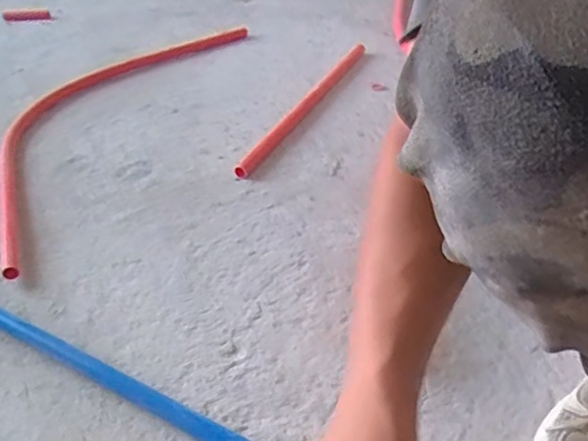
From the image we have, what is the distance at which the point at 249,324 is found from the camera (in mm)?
607

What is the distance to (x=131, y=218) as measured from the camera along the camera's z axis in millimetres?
762

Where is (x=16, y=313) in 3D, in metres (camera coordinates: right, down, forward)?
(-0.310, 0.104, 0.622)

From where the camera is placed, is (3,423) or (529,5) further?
(3,423)

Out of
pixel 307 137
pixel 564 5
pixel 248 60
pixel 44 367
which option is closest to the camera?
pixel 564 5

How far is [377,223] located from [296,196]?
365 millimetres

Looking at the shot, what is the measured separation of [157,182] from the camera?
828 mm

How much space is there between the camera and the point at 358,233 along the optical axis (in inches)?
28.03

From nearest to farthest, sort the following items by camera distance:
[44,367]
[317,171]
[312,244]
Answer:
[44,367]
[312,244]
[317,171]

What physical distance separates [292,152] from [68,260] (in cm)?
36.2

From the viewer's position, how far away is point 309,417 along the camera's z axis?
20.44 inches

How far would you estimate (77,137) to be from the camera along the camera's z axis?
92.3cm

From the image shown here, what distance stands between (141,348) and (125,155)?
0.41m

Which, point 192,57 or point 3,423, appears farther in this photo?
point 192,57

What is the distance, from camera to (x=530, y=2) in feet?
0.47

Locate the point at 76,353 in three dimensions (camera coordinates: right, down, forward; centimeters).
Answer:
(-21.6, 13.3, 55.7)

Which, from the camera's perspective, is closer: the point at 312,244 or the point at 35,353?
the point at 35,353

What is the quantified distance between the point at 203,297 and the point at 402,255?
0.30m

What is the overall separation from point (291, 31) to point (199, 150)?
1.856ft

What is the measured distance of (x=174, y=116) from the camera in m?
0.98

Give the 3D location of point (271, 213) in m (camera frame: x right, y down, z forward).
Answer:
(-0.031, -0.010, 0.756)

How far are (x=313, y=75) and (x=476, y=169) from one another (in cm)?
99.5

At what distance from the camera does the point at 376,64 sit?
1.12 meters
